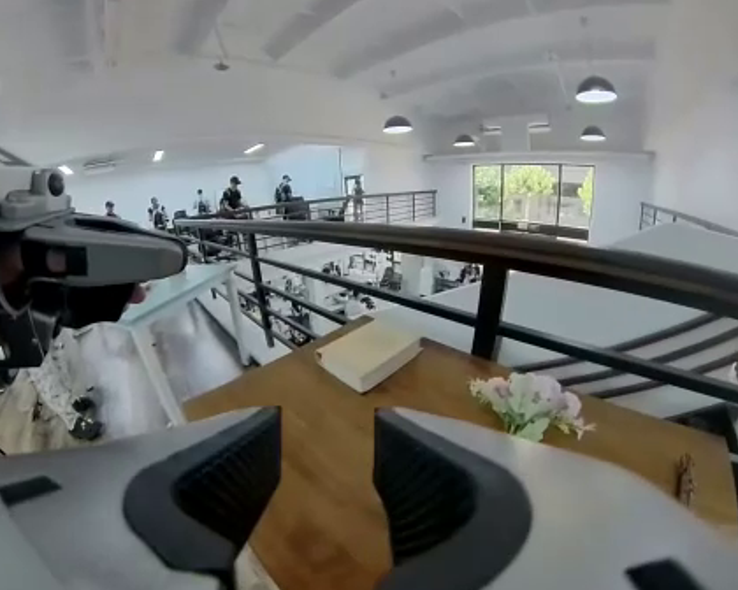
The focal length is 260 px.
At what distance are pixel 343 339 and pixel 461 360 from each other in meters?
0.297

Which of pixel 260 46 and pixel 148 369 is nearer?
pixel 148 369

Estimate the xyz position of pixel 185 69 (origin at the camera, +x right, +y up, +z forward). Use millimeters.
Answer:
(-2524, 3223, 2445)

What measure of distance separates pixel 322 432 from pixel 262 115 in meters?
4.668

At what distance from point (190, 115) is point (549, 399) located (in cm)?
464.9

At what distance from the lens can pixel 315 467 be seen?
38.5 centimetres

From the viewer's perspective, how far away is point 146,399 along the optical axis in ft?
4.445

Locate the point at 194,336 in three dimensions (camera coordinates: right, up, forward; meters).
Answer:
(-1.633, -0.418, 2.172)

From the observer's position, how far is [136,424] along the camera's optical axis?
115.7 centimetres

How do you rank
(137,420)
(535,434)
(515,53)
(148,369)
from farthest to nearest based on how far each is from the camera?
(515,53) > (137,420) > (148,369) > (535,434)

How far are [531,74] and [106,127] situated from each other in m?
6.988

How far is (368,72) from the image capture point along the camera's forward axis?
156.37 inches

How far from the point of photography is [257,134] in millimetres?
3566

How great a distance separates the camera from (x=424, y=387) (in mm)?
561

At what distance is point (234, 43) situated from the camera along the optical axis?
253.7 cm

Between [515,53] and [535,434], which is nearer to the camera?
[535,434]

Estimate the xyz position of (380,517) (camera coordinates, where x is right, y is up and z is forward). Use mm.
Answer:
(25, -307, 313)

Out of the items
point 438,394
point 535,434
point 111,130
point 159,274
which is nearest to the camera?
point 159,274

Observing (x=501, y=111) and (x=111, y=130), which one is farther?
(x=501, y=111)

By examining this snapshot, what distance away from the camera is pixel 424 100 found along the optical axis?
5.043 m

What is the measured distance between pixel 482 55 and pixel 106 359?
6586mm

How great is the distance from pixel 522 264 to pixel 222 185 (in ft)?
17.757

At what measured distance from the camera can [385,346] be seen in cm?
63.1
